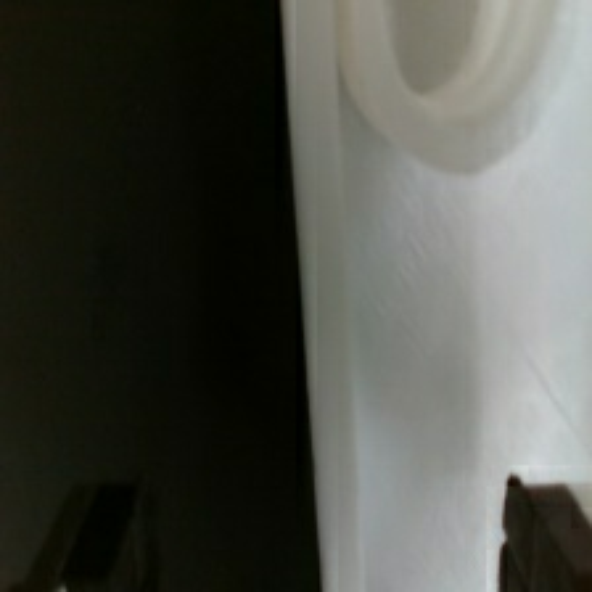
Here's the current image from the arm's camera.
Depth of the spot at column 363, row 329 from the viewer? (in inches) The spot at column 363, row 329 has a depth from the camera of 3.6 in.
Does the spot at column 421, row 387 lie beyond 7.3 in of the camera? No.
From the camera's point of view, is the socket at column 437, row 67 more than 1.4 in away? Yes.
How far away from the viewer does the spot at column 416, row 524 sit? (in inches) The spot at column 416, row 524 is at a depth of 3.9 in.
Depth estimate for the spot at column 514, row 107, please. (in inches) The distance between the lens and the spot at column 514, row 107 is 3.4 in.
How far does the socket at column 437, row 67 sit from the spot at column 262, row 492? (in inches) A string stretched from the spot at column 262, row 492 to the socket at column 437, row 67 would measure 2.4 in.
